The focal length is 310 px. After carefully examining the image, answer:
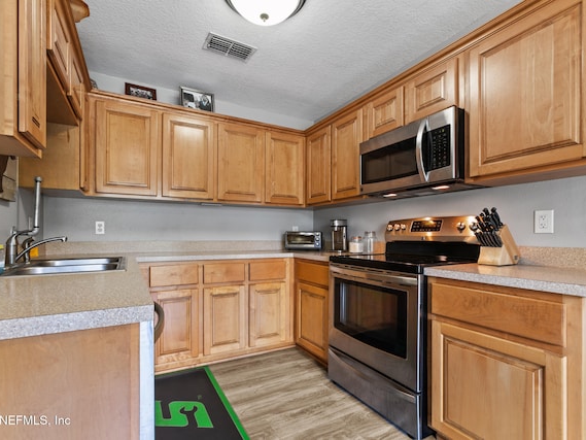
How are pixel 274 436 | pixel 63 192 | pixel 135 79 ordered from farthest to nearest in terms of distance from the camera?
1. pixel 135 79
2. pixel 63 192
3. pixel 274 436

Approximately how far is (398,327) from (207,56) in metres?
2.25

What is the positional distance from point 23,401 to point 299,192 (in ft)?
8.74

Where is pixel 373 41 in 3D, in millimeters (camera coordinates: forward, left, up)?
(2132, -549, 1221)

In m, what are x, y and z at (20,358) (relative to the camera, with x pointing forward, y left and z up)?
(0.64, 0.57, -0.29)

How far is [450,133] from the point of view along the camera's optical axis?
1724mm

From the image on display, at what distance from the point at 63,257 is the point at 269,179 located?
5.78ft

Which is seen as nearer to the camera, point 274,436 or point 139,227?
point 274,436

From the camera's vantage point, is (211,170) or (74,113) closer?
(74,113)

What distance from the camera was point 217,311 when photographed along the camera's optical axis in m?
2.49

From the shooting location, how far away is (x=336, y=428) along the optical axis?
5.47 ft

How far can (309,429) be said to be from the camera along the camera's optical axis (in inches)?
65.0

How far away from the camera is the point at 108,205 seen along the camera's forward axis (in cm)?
262

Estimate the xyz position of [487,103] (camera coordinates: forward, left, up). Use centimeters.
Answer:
(161, -100, 60)

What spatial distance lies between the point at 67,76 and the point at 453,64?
204cm

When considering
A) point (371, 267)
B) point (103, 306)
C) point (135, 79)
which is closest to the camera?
point (103, 306)

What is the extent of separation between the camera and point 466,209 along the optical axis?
2031 millimetres

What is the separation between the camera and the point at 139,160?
2.45 m

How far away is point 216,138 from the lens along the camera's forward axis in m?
2.74

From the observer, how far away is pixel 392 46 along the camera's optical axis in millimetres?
2197

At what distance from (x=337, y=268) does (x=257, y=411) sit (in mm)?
1014

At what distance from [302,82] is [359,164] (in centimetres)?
92

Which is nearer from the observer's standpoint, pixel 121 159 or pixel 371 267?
pixel 371 267
